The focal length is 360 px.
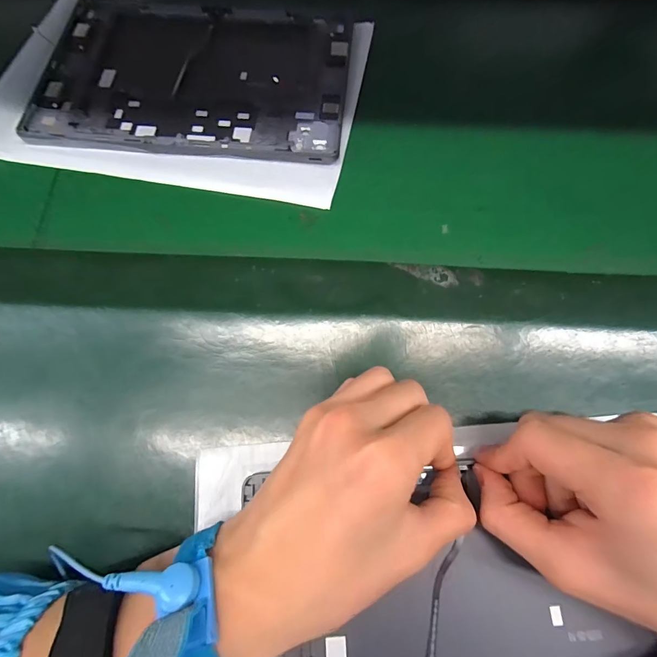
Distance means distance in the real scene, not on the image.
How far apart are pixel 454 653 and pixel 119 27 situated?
53.0 centimetres

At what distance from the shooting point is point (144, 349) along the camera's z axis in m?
0.238

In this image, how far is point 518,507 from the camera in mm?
177

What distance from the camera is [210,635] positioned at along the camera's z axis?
0.141m

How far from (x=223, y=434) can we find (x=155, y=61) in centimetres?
32.3

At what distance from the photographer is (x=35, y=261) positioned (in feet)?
0.858

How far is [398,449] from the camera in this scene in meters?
0.147

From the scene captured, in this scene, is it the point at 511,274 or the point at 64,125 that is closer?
the point at 511,274

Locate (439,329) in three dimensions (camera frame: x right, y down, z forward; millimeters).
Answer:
(72, 1, 233)

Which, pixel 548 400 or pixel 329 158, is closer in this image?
pixel 548 400

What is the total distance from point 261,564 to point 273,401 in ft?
0.308

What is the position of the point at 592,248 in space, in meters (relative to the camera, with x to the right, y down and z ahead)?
(0.197, -0.059, 0.261)

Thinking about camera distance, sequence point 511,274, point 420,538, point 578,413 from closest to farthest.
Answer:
1. point 420,538
2. point 578,413
3. point 511,274

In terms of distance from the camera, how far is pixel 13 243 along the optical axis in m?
0.269

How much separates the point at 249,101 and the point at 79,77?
0.495ft

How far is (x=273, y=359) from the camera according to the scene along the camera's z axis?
235mm

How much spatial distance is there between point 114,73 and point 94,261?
0.607ft

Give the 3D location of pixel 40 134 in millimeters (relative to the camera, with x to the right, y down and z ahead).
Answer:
(-228, -155, 298)

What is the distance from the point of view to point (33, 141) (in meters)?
0.298

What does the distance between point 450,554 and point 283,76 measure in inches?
14.79

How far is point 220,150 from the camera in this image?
28.9cm

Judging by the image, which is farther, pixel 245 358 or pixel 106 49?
pixel 106 49

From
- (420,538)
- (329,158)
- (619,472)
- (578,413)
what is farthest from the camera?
(329,158)
